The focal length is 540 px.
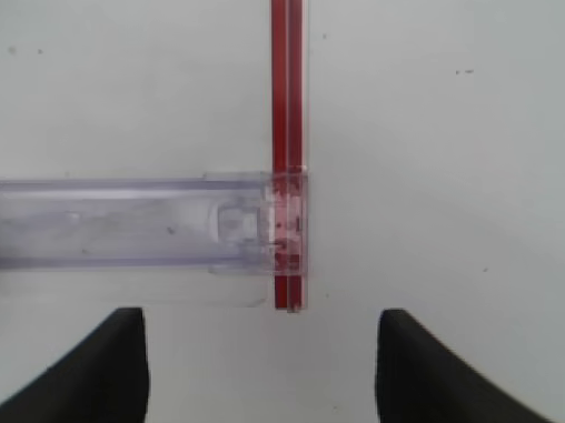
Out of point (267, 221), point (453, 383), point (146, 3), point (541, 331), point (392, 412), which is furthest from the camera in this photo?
point (541, 331)

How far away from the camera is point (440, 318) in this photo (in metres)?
0.21

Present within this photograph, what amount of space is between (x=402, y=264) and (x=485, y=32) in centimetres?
8.4

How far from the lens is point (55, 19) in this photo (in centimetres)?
17.1

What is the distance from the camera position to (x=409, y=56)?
0.586 feet

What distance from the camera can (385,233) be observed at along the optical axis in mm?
199

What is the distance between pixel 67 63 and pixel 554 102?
162 millimetres

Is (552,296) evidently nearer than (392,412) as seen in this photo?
No

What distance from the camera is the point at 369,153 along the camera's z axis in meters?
0.19

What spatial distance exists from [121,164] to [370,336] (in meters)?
0.12

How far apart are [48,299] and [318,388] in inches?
4.38

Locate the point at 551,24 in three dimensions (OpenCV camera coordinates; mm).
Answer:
(86, -60, 177)

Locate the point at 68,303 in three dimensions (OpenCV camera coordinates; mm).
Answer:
(-81, 35, 205)

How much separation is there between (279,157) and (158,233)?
0.172 ft

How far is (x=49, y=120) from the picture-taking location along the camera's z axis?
0.18 meters

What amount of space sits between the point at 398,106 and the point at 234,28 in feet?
0.20

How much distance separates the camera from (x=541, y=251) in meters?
0.20

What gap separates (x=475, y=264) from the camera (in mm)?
205

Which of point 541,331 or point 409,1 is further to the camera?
point 541,331

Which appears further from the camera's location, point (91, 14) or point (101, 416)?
point (91, 14)

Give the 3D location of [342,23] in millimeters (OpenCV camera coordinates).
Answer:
(19, -60, 175)

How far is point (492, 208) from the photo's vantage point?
19.7 cm

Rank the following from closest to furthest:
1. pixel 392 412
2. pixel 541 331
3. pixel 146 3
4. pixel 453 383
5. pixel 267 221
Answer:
pixel 453 383, pixel 392 412, pixel 146 3, pixel 267 221, pixel 541 331
